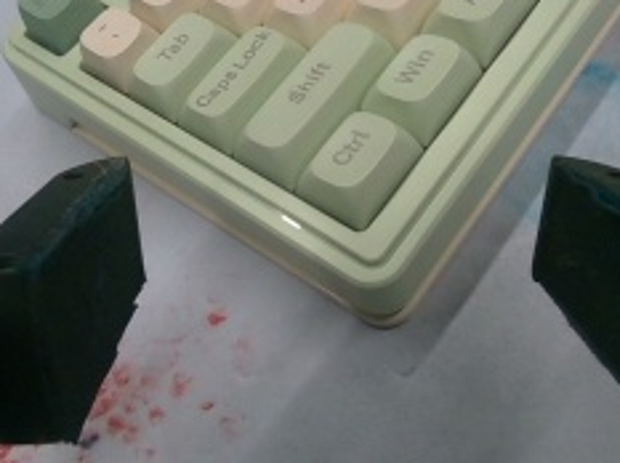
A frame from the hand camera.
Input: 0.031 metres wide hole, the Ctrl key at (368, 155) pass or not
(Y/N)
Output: Y
